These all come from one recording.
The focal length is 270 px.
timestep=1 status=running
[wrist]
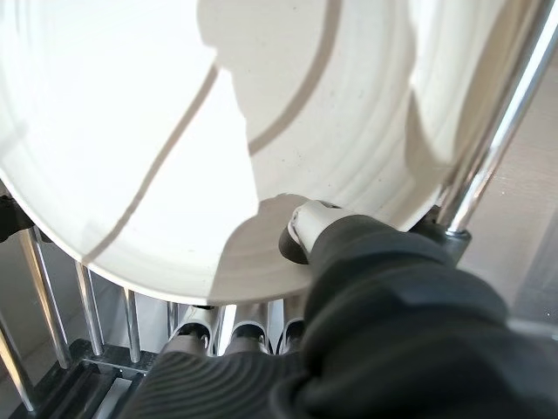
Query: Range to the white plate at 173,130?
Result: roughly 0.136 m
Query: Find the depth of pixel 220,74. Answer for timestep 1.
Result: roughly 0.126 m
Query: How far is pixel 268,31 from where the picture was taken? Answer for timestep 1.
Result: roughly 0.118 m
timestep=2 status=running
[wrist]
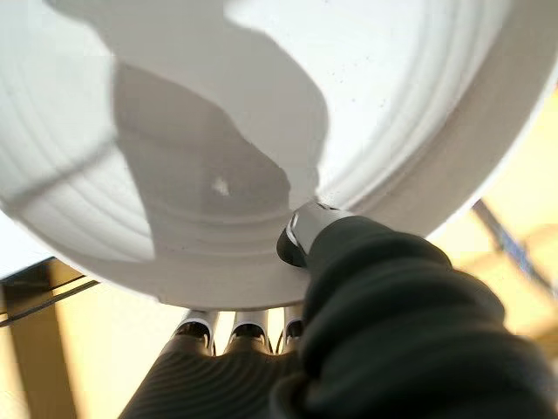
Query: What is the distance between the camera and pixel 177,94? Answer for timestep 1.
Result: roughly 0.130 m
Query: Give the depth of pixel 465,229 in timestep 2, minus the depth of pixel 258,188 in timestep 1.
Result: 0.288 m
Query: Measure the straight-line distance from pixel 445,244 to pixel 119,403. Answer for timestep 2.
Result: roughly 0.581 m
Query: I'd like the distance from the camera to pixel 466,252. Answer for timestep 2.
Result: roughly 0.422 m
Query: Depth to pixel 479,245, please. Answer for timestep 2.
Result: roughly 0.422 m
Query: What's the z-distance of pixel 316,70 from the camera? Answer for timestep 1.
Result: roughly 0.122 m
